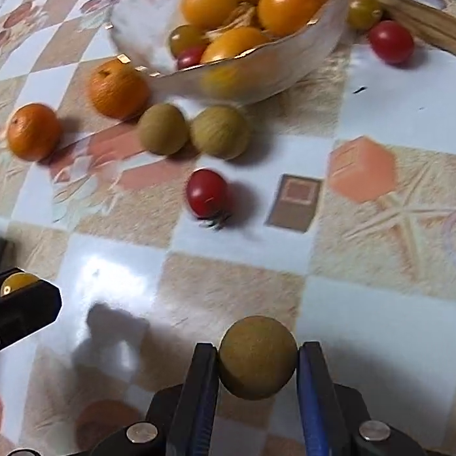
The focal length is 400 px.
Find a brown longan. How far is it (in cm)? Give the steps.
Location: (257, 358)
Edges: (257, 315), (257, 400)
Size in pixels = 400 - 315 = 85 px
Physical size ≈ 2.5 cm
Distance = focal length * physical size / size in pixels = 400 * 2.5 / 85 = 11.8 cm
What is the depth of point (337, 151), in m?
0.171
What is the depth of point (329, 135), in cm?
17.5
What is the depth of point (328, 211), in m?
0.165
